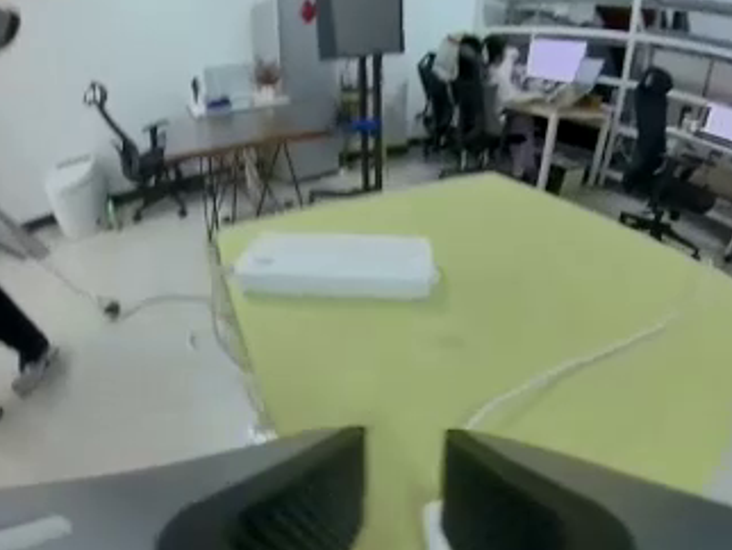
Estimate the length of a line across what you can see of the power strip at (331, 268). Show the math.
True size ≈ 21.9 cm
Edges: (235, 268), (435, 268)
Size in pixels = 435 - 235 = 200 px
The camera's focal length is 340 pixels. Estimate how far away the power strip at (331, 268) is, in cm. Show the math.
Distance from the camera = focal length × true size / size in pixels = 340 × 21.9 / 200 = 37.2 cm
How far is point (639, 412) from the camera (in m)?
0.236
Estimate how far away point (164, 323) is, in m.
1.424
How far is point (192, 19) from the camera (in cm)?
214.2
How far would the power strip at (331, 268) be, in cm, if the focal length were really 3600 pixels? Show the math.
Distance from the camera = focal length × true size / size in pixels = 3600 × 21.9 / 200 = 394.2 cm
